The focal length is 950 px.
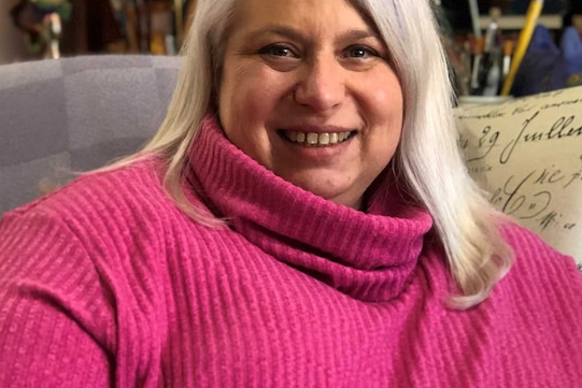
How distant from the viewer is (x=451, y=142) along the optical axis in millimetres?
1125

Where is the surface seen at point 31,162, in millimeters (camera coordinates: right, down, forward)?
(-324, -39, 1202)

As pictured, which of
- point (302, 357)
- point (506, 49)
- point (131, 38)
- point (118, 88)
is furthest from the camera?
point (131, 38)

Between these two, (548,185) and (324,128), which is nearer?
(324,128)

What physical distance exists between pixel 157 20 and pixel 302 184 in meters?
1.22

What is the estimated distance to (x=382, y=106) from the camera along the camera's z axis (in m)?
1.00

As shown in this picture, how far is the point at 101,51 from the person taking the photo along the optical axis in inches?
91.1

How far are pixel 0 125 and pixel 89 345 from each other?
1.61 ft

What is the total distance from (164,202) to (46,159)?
0.33 m

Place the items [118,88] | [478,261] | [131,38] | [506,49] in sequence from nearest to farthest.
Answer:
[478,261], [118,88], [506,49], [131,38]

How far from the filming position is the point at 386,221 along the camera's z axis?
97cm

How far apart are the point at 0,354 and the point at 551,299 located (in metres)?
0.59

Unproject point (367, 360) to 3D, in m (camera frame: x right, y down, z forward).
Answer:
(0.07, 0.16, 0.93)

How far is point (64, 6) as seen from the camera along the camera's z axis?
1918 mm

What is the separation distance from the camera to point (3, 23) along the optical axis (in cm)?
207

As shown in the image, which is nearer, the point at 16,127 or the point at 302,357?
the point at 302,357

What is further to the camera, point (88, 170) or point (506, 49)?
point (506, 49)

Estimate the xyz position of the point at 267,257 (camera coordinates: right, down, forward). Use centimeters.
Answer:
(-2, 6, 93)

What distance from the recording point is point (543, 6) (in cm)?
185

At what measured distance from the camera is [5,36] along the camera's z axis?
2.08 metres

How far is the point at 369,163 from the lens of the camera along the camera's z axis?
1.02 meters

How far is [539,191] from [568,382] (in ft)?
0.88

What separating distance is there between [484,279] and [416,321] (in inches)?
3.8
